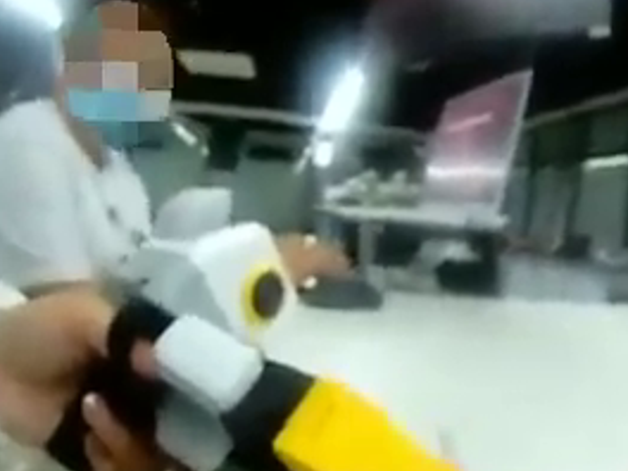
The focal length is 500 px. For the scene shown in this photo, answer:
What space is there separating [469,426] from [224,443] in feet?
0.561

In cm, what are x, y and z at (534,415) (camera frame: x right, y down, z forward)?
(13.3, 11.4, 28.0)

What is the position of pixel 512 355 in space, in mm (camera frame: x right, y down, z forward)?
(179, 111, 429)

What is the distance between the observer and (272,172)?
4320 mm

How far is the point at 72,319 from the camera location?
18.5 centimetres

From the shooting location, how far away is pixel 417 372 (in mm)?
369

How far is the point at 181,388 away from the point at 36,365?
79 millimetres

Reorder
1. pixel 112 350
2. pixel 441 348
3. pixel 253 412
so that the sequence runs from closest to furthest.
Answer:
pixel 253 412 < pixel 112 350 < pixel 441 348

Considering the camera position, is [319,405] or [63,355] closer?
[319,405]

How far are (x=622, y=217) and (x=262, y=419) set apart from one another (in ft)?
13.235

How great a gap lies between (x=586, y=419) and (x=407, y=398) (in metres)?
0.117

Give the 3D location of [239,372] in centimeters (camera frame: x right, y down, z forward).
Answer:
(-2.4, 4.0, 14.6)

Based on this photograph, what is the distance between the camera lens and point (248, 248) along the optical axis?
0.696 feet

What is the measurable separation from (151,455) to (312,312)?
400 millimetres

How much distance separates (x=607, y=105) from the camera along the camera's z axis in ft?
11.832

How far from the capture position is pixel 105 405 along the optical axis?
0.595 ft

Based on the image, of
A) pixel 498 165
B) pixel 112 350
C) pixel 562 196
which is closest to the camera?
pixel 112 350

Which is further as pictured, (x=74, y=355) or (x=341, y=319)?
(x=341, y=319)

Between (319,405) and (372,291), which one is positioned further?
(372,291)

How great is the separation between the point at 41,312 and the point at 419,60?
2.842ft

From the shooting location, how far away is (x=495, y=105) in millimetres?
802

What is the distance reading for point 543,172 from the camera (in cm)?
419.6

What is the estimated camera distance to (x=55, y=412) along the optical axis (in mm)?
188
